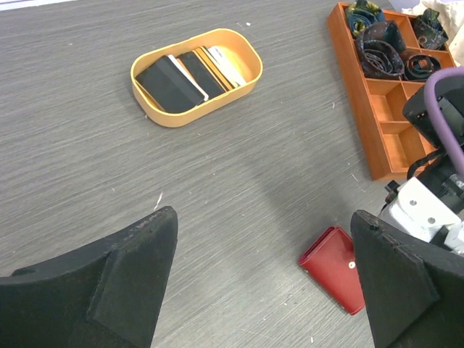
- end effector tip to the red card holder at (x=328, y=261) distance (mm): 304
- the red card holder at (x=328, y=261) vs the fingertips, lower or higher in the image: lower
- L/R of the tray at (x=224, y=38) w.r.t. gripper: left
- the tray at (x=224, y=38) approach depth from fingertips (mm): 400
